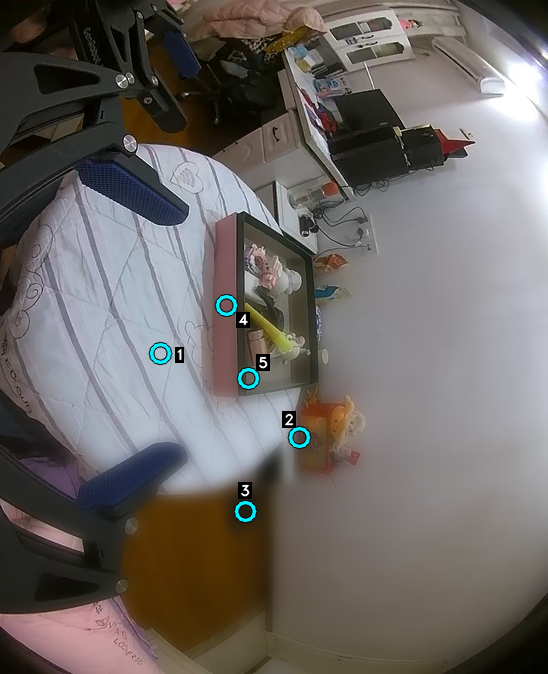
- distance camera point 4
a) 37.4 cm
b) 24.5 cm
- a
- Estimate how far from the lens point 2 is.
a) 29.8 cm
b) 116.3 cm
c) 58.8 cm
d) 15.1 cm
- b
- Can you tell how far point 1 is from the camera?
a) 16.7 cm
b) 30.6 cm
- b
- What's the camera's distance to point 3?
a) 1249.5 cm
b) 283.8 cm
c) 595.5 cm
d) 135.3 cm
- d
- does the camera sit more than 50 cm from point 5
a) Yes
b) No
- b
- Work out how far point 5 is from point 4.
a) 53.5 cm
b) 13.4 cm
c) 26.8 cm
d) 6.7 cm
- b
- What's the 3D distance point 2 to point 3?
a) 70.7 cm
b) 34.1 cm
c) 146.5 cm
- a
